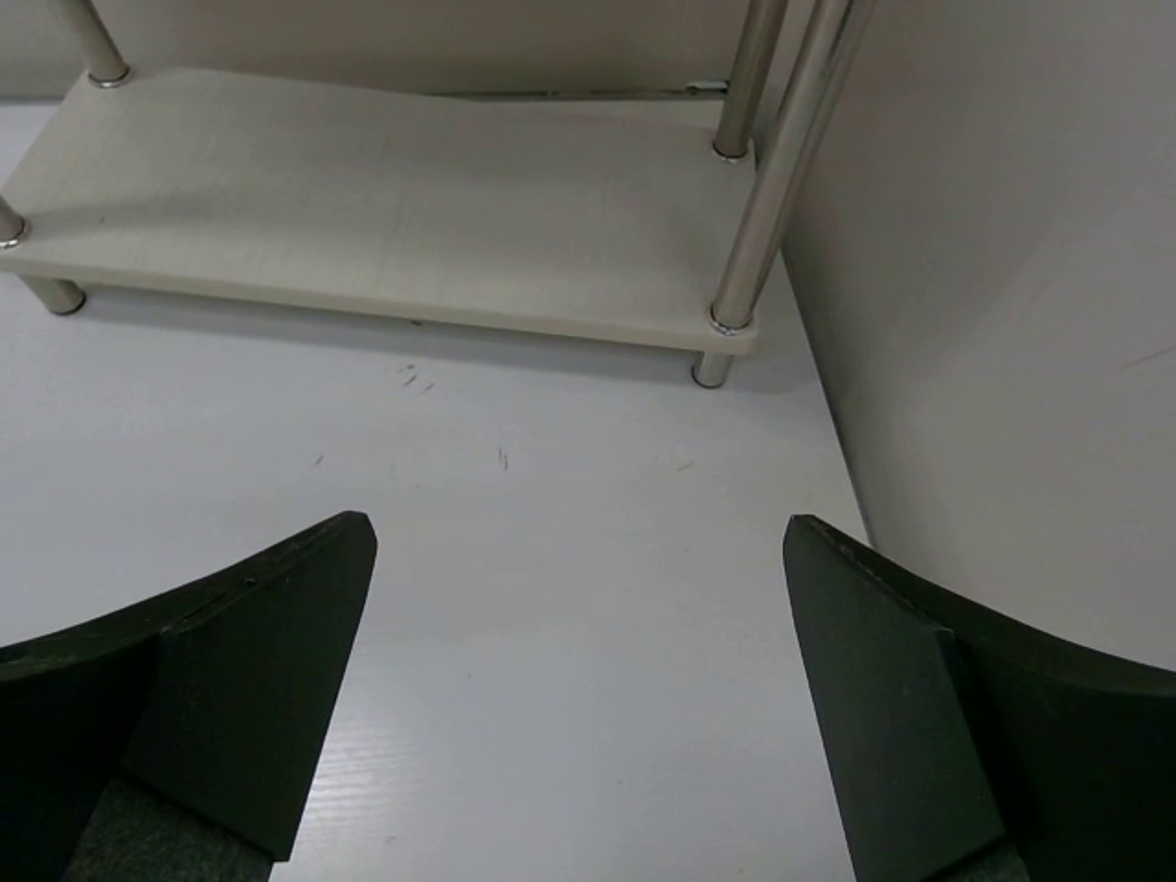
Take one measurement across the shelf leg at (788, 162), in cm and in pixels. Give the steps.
Real size ≈ 2.1 cm
Edges: (764, 153), (806, 169)
Apparent size = √((806 − 764)² + (169 − 153)²) = 45 px
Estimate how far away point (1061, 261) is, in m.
0.339
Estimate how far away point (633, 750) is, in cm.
39.6
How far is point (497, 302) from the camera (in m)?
0.451
